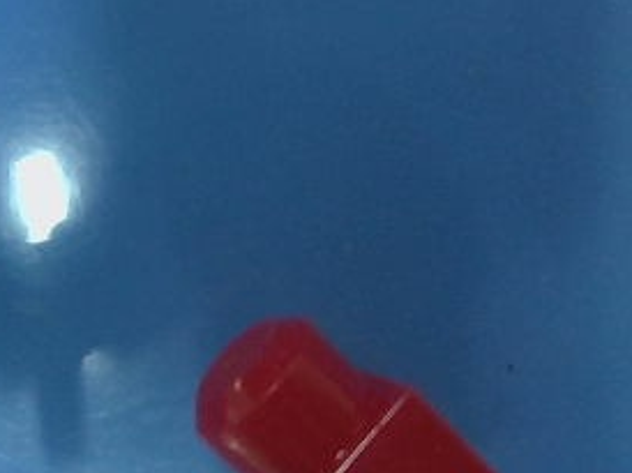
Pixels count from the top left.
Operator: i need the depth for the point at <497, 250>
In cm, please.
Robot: 20.0 centimeters
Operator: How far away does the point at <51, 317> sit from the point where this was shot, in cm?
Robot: 18.8 centimeters
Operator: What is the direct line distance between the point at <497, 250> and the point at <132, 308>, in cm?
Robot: 6.7 centimeters
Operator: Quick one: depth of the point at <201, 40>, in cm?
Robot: 18.3 centimeters
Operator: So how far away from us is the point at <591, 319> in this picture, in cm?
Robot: 20.6 centimeters
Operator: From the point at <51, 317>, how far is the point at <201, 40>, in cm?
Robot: 5.6 centimeters
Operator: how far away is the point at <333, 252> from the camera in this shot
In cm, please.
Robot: 19.4 centimeters
